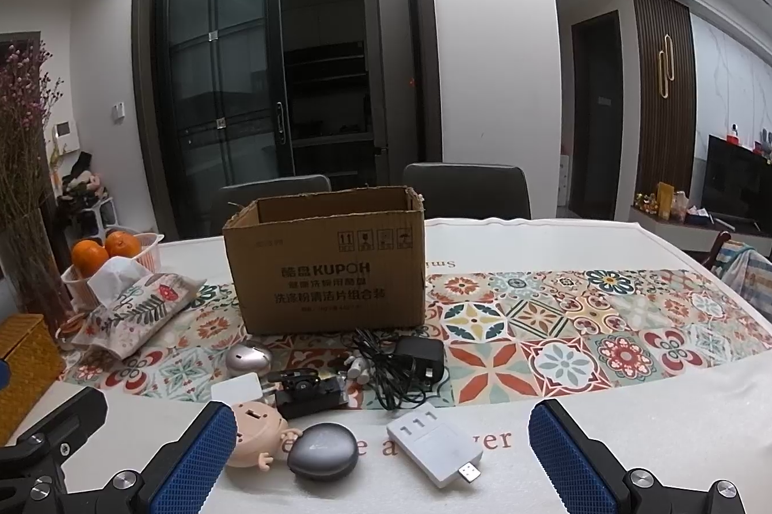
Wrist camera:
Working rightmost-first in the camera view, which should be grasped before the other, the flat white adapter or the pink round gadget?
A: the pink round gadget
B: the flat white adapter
B
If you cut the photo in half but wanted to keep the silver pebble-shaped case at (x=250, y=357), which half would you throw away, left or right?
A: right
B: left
A
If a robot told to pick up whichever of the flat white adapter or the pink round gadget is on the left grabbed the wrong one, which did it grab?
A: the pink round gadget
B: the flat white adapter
B
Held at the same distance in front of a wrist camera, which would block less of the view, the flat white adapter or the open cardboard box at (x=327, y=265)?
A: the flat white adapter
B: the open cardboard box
A
